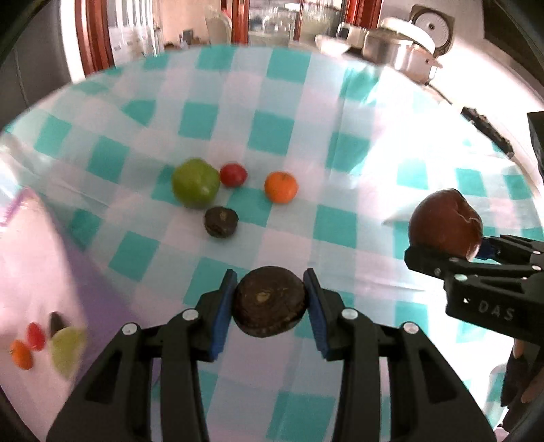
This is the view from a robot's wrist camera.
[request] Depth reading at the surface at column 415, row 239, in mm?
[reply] 131 mm or so.
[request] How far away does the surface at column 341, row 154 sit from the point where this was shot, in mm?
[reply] The camera is 275 mm from the surface at column 341, row 154.
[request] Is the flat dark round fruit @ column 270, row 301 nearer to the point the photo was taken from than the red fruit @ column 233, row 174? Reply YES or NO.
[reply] YES
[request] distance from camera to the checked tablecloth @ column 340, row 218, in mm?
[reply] 255 mm.
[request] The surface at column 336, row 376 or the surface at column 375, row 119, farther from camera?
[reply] That's the surface at column 375, row 119.
